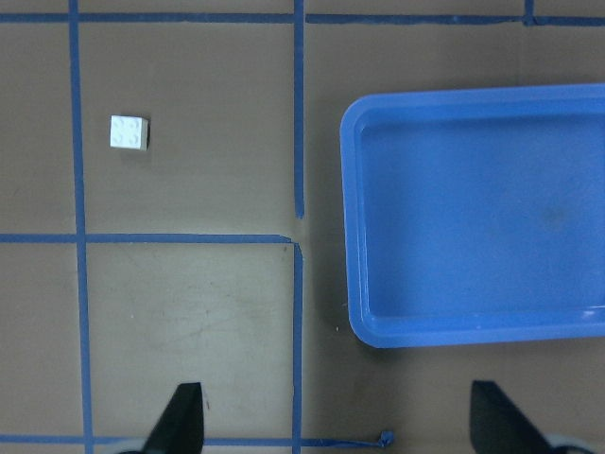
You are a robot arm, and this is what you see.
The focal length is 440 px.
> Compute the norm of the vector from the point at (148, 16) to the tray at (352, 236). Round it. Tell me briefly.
About 32 centimetres.
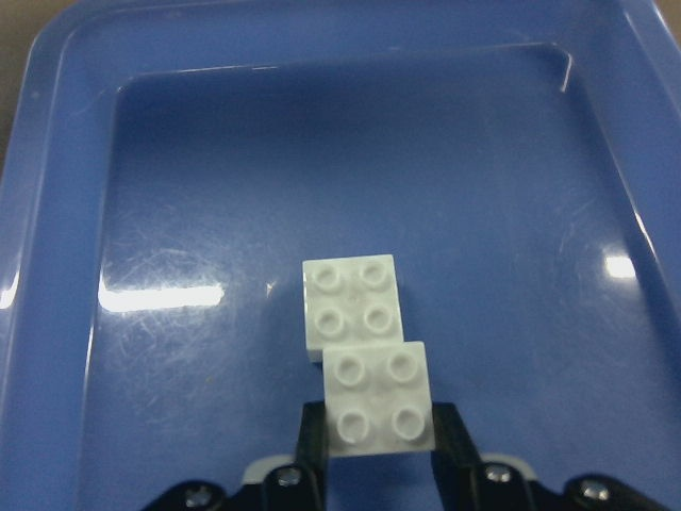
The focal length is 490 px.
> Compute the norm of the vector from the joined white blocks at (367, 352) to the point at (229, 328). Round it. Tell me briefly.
About 6 centimetres.
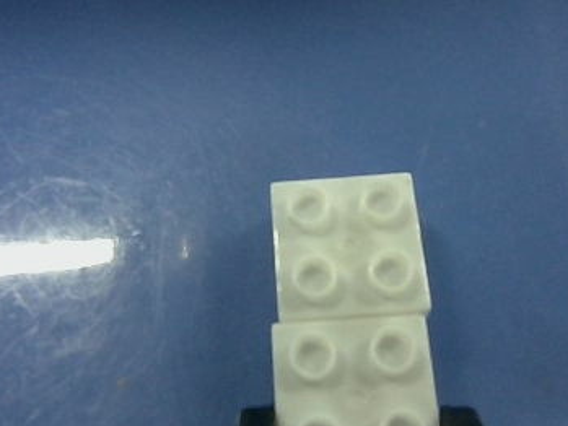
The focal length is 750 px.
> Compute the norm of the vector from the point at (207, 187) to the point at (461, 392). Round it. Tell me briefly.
About 8 centimetres.
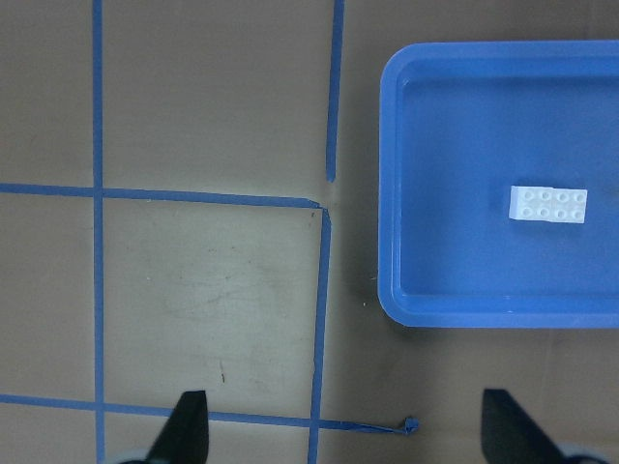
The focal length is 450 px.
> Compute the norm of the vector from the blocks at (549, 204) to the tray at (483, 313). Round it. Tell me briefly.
About 12 centimetres.
